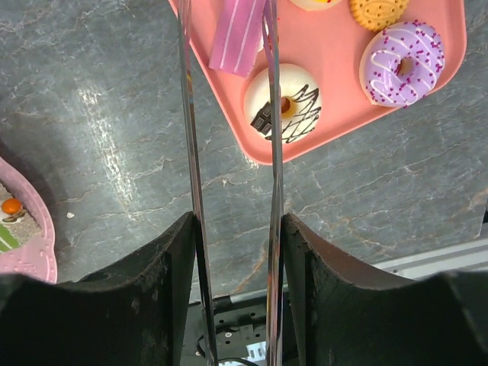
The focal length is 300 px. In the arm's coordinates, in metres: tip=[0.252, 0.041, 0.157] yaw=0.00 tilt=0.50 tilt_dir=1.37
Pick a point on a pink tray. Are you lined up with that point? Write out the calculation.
Pink tray: pixel (324, 42)
Spot straight below the gripper: (221, 142)
Gap right in the picture ≈ 0.092 m
Gap up in the picture ≈ 0.087 m
Picture right, in the arm's axes = (cos(yaw), sin(yaw)) = (cos(0.00), sin(0.00)) = (1.000, 0.000)
Picture up, in the arm's axes = (-sin(yaw), cos(yaw)) = (0.000, 1.000)
Move = gap right * picture right + gap up * picture up = 0.092 * (1.000, 0.000) + 0.087 * (0.000, 1.000) = (0.092, 0.087) m
Target = tip + move = (0.252, 0.041) + (0.092, 0.087) = (0.344, 0.128) m
Length of the move = sqrt(0.092^2 + 0.087^2) = 0.127 m
Lined up (within 0.02 m)? 0.127 >= 0.02, so no
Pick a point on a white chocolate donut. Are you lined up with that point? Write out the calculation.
White chocolate donut: pixel (300, 91)
Spot straight below the gripper: (221, 142)
Gap right in the picture ≈ 0.064 m
Gap up in the picture ≈ 0.050 m
Picture right, in the arm's axes = (cos(yaw), sin(yaw)) = (cos(0.00), sin(0.00)) = (1.000, 0.000)
Picture up, in the arm's axes = (-sin(yaw), cos(yaw)) = (0.000, 1.000)
Move = gap right * picture right + gap up * picture up = 0.064 * (1.000, 0.000) + 0.050 * (0.000, 1.000) = (0.064, 0.050) m
Target = tip + move = (0.252, 0.041) + (0.064, 0.050) = (0.316, 0.091) m
Length of the move = sqrt(0.064^2 + 0.050^2) = 0.081 m
Lined up (within 0.02 m)? 0.081 >= 0.02, so no
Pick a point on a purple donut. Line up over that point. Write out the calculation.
Purple donut: pixel (404, 60)
Spot straight below the gripper: (221, 142)
Gap right in the picture ≈ 0.159 m
Gap up in the picture ≈ 0.073 m
Picture right, in the arm's axes = (cos(yaw), sin(yaw)) = (cos(0.00), sin(0.00)) = (1.000, 0.000)
Picture up, in the arm's axes = (-sin(yaw), cos(yaw)) = (0.000, 1.000)
Move = gap right * picture right + gap up * picture up = 0.159 * (1.000, 0.000) + 0.073 * (0.000, 1.000) = (0.159, 0.073) m
Target = tip + move = (0.252, 0.041) + (0.159, 0.073) = (0.411, 0.114) m
Length of the move = sqrt(0.159^2 + 0.073^2) = 0.175 m
Lined up before moving (within 0.02 m)? 0.175 >= 0.02, so no
